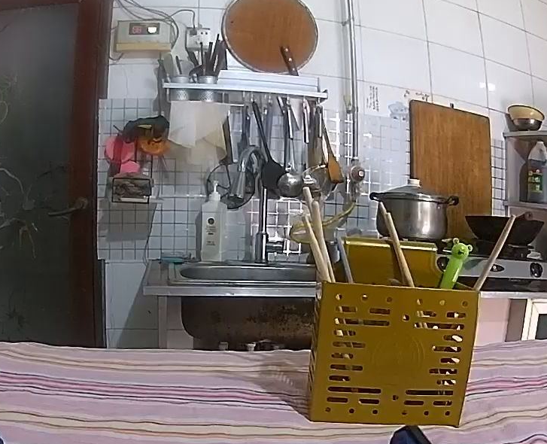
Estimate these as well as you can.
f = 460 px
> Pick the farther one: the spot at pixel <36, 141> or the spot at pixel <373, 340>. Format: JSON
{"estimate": "spot at pixel <36, 141>"}
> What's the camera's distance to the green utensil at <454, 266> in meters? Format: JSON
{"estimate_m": 0.46}
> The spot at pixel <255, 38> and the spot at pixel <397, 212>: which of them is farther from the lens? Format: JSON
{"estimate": "spot at pixel <255, 38>"}
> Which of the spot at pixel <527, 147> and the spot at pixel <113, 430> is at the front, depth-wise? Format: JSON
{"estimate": "spot at pixel <113, 430>"}
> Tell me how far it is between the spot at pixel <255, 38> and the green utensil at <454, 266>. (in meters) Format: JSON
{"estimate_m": 1.48}
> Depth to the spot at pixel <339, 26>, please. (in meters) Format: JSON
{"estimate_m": 1.82}
